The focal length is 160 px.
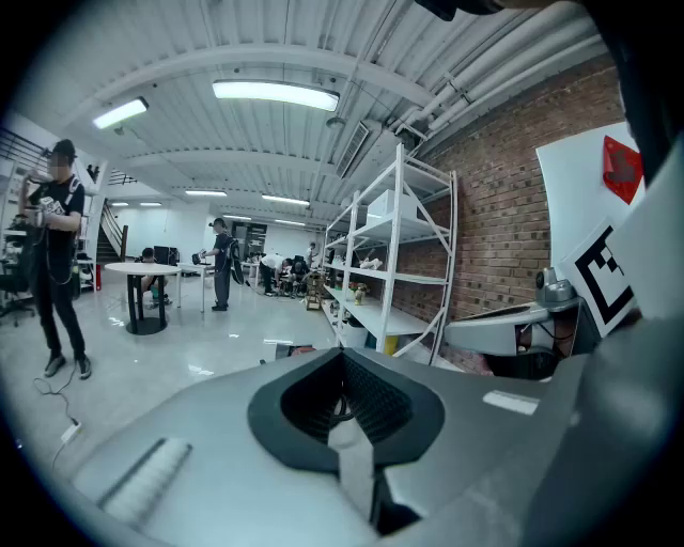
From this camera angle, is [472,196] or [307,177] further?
[307,177]

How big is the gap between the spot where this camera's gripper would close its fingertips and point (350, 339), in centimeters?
158.0

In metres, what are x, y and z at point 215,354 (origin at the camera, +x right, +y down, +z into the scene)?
(-1.257, 0.832, 1.256)

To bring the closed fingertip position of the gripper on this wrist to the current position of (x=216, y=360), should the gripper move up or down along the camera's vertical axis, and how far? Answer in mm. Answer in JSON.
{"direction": "down", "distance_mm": 791}

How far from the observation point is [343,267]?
206.5cm

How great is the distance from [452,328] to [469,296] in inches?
50.16

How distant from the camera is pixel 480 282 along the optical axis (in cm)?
98.0

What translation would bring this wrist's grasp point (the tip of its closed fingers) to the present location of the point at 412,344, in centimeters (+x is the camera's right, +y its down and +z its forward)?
(51.4, 50.0, 98.1)

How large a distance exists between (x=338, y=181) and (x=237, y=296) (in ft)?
11.545

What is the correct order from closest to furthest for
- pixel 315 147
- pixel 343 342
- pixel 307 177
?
pixel 343 342, pixel 315 147, pixel 307 177

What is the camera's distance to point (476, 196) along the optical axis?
101.6 centimetres

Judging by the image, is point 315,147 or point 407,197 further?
point 315,147

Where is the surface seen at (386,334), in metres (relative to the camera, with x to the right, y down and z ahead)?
(0.320, 0.466, 1.102)

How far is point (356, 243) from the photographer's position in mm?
2285

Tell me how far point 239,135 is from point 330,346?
3413 millimetres

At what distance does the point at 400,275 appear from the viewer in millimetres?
1052

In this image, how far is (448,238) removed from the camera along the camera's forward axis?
4.123 ft

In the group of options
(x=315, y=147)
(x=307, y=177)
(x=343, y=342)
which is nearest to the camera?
(x=343, y=342)

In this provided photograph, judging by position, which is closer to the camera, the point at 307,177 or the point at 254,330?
the point at 254,330

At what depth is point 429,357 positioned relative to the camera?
1.252m

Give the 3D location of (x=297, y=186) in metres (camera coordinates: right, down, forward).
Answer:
(-1.128, -2.146, 3.761)

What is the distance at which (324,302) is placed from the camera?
3.267m

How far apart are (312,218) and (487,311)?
5.259 meters

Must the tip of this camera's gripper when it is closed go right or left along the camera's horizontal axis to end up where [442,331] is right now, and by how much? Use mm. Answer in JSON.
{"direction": "right", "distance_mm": 840}

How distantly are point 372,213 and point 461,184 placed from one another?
86.9cm

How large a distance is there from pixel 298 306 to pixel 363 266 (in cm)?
244.7

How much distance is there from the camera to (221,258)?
2235 mm
